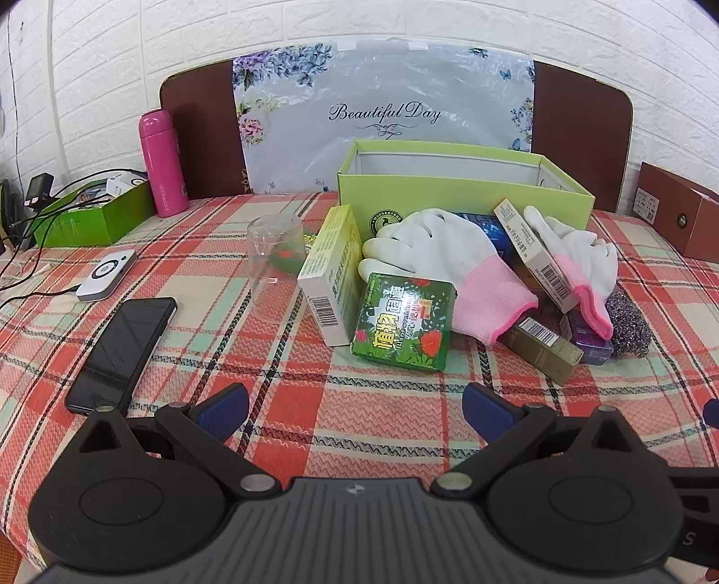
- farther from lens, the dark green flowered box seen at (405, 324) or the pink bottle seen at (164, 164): the pink bottle
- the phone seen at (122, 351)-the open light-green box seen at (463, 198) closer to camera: the phone
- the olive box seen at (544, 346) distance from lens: 21 cm
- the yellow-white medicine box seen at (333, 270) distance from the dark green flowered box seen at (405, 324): 6 cm
